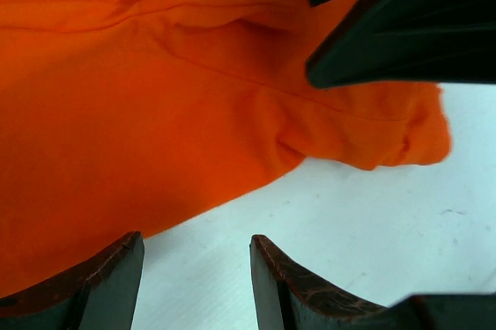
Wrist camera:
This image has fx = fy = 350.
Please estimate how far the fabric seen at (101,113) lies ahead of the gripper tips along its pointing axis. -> About 4.7 cm
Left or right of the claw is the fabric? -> Left
